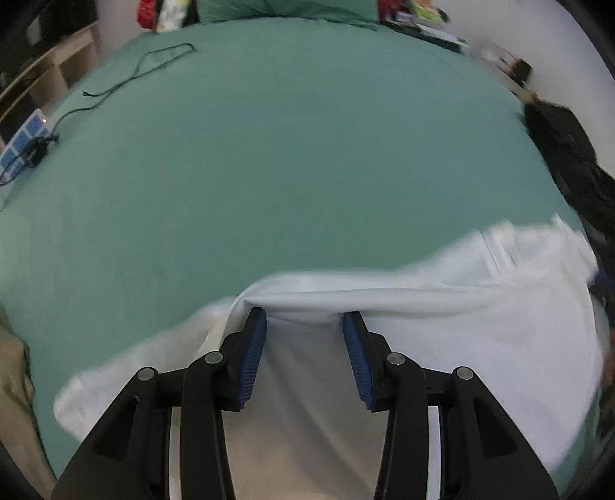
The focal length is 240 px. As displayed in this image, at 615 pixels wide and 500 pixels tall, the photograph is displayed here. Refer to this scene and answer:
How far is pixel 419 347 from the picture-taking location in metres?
0.113

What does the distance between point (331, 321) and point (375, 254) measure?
2.01 inches

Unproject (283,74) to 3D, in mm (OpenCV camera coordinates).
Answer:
(-27, -221, 233)

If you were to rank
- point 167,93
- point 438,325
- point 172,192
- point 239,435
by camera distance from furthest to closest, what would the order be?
point 167,93, point 172,192, point 438,325, point 239,435

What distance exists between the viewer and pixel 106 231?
5.17 inches

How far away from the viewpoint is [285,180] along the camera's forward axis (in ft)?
0.521

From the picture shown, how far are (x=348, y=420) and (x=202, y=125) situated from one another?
0.820ft

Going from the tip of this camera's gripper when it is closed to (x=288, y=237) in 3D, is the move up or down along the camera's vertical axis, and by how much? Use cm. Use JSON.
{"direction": "up", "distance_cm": 4.3}

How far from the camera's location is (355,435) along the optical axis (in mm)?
95

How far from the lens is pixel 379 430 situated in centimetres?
9.6

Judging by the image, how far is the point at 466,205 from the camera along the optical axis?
16.8 cm

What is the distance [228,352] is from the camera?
0.080 metres

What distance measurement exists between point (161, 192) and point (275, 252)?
10.0 centimetres

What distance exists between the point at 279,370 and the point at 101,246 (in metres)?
0.152

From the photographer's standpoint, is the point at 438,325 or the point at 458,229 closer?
the point at 438,325

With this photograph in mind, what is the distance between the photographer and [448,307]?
0.118m

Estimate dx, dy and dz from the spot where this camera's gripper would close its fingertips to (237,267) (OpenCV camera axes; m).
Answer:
(-0.038, -0.026, 0.001)

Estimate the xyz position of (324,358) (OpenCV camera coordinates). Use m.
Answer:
(0.010, 0.055, 0.112)

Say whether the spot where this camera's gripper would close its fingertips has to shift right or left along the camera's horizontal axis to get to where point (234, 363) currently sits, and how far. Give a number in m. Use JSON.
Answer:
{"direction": "left", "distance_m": 0.025}

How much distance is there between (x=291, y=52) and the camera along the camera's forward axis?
274 millimetres

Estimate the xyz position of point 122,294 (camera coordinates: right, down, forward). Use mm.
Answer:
(-115, 27, 116)

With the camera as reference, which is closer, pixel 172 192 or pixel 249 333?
pixel 249 333

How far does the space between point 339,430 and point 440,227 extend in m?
0.151

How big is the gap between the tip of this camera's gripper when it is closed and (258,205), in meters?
0.073

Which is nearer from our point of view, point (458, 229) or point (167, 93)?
point (458, 229)

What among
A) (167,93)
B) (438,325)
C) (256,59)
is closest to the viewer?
(438,325)

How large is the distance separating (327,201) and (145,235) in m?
0.126
